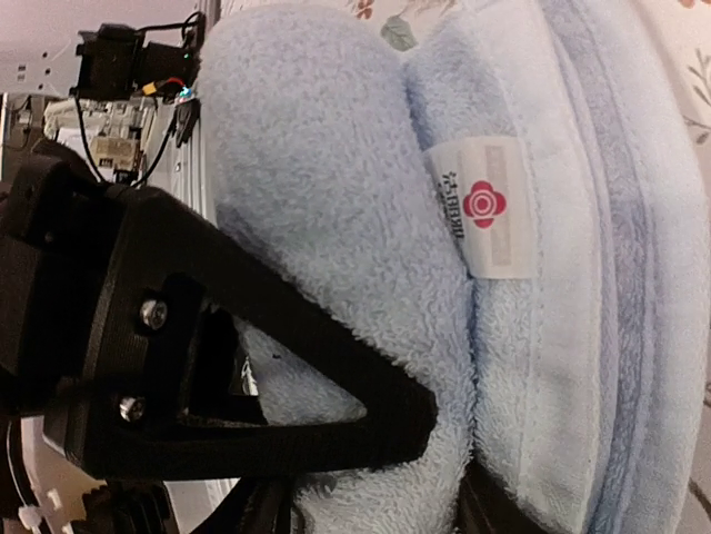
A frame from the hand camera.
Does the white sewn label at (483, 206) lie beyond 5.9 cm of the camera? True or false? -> true
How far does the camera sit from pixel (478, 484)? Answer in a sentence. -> The range from the camera to pixel (478, 484) is 6.8 cm.
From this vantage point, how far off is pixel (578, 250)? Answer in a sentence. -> The camera sees pixel (578, 250) at a depth of 6.6 cm.
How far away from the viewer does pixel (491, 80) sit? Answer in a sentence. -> Seen from the camera, pixel (491, 80) lies at a depth of 7.5 cm.
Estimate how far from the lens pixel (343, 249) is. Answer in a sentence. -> Pixel (343, 249) lies at roughly 7.2 cm from the camera.
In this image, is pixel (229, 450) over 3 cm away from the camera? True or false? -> true
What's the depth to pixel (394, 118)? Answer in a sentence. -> The depth of pixel (394, 118) is 7.5 cm.
